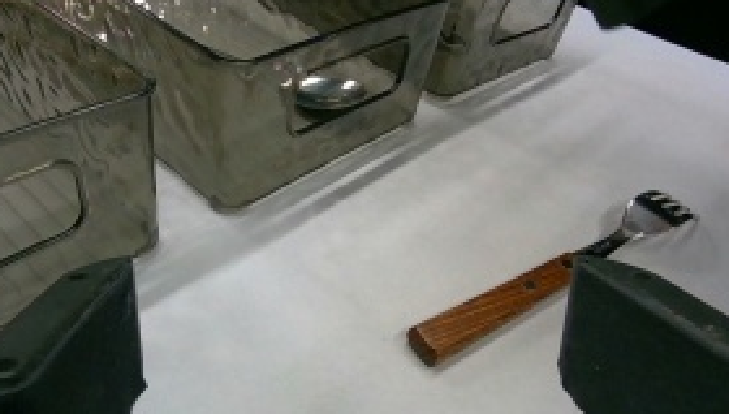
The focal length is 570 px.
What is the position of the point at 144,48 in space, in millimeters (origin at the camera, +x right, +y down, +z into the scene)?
(-95, -69, 241)

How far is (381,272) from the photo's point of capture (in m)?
0.250

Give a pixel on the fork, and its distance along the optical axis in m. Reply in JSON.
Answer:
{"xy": [548, 277], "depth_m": 0.254}

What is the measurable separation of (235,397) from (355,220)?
111 mm

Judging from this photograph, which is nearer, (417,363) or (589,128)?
(417,363)

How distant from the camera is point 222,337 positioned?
208 mm

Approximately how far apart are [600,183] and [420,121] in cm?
10.9

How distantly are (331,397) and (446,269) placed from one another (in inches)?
3.48

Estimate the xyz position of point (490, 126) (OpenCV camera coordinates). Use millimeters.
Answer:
(78, -50, 367)

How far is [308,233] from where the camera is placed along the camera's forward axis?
0.854 feet

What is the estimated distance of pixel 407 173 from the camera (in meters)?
0.311

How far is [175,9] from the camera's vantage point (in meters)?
0.414

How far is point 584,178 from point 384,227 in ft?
0.450

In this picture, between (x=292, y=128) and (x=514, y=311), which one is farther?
(x=292, y=128)

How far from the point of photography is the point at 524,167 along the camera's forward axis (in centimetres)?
33.7

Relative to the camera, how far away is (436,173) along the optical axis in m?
0.316

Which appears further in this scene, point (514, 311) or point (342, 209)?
point (342, 209)

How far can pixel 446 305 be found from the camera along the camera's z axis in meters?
0.243
